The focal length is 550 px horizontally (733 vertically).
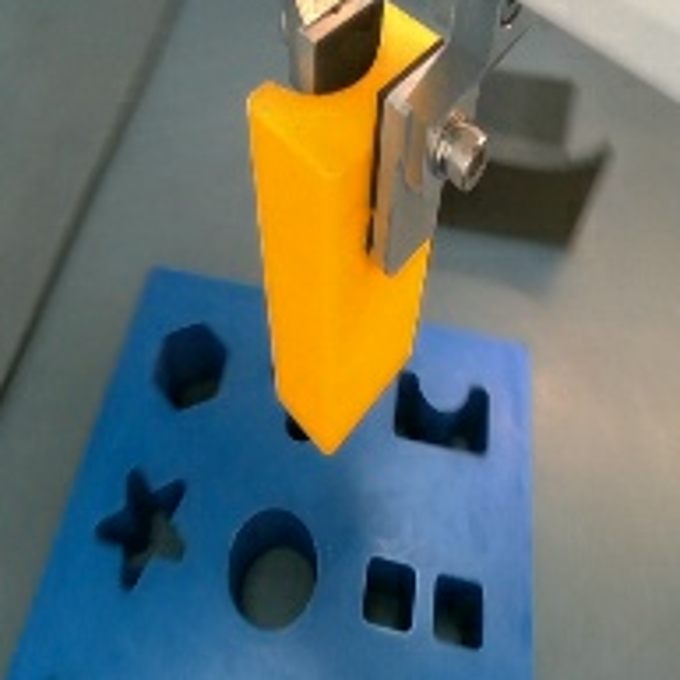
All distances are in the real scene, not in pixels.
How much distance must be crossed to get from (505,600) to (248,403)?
0.148 metres

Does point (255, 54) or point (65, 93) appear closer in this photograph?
point (65, 93)

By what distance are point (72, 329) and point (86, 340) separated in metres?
0.013

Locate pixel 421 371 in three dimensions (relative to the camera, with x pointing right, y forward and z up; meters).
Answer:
(0.045, 0.310, -0.013)

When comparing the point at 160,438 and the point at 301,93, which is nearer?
the point at 301,93

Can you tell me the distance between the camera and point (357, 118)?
128mm

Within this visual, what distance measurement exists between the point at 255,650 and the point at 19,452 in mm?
189

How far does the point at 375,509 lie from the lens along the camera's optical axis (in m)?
0.278

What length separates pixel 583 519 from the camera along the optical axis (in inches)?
12.99

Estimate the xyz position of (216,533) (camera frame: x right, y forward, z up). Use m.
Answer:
(-0.060, 0.270, -0.071)

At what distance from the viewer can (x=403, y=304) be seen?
18.3 centimetres

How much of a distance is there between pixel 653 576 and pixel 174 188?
1.239 feet

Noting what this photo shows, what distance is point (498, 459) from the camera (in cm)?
29.0

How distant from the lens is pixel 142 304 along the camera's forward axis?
0.322 meters

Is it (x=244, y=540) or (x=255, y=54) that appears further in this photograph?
(x=255, y=54)

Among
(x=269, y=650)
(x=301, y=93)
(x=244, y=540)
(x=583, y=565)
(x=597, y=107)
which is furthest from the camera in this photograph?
(x=597, y=107)

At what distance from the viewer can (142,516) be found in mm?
304

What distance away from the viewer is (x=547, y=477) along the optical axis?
0.340m

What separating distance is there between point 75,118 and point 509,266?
13.19 inches

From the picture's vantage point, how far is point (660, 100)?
1.591ft

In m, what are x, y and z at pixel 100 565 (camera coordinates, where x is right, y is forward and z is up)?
(-0.114, 0.262, -0.081)

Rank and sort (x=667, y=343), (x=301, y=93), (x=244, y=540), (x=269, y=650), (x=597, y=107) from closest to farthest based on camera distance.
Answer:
(x=301, y=93), (x=269, y=650), (x=244, y=540), (x=667, y=343), (x=597, y=107)

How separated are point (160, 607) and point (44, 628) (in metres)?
0.052
